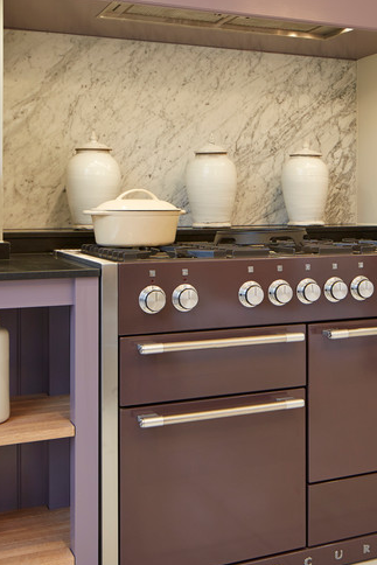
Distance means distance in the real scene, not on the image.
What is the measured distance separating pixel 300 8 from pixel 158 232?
87 centimetres

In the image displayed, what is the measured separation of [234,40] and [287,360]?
1.29 meters

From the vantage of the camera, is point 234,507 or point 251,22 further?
point 251,22

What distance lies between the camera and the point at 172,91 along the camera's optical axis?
2825 mm

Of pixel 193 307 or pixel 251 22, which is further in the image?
pixel 251 22

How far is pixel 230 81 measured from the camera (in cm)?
290

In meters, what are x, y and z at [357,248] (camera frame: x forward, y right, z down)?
(2.48, 0.56, -0.11)

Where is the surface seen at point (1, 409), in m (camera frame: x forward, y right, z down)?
(2.07, -0.48, 0.32)

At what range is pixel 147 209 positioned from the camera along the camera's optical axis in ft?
7.19

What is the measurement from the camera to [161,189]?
2842mm

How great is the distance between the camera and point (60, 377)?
7.77 feet

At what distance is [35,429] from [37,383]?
0.41 metres

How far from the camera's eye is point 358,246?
2503 mm

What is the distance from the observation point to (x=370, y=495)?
7.69 ft

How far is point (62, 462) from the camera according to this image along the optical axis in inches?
94.6

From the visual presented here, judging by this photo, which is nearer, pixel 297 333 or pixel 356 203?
pixel 297 333

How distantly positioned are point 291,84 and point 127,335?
1471 millimetres

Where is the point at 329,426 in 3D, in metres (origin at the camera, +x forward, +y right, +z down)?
(2.27, 0.42, 0.42)

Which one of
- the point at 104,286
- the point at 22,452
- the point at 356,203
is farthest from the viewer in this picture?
the point at 356,203

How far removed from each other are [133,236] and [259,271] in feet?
1.25

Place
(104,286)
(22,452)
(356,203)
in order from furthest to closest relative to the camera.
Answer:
1. (356,203)
2. (22,452)
3. (104,286)

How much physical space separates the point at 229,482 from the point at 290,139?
1448mm

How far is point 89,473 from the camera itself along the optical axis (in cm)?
205
